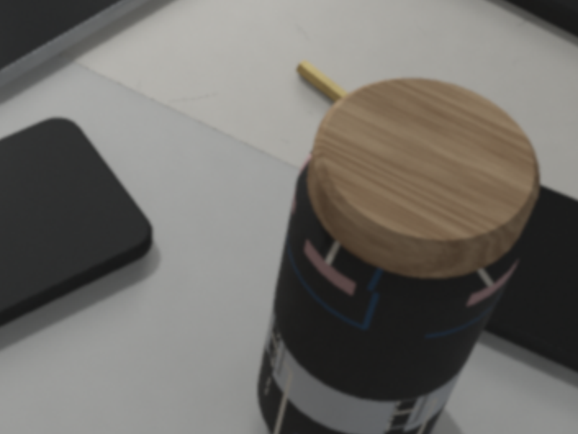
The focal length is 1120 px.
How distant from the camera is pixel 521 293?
0.411m

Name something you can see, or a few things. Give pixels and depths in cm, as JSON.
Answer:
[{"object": "jar", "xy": [390, 269], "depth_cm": 27.4}]

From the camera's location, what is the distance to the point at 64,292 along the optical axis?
1.294 feet

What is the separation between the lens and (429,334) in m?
0.293

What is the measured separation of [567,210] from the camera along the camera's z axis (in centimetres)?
43.7

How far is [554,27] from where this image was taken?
50.8 centimetres

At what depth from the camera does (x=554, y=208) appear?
17.18 inches

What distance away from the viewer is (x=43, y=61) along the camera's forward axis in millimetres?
462

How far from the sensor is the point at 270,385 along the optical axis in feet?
1.157
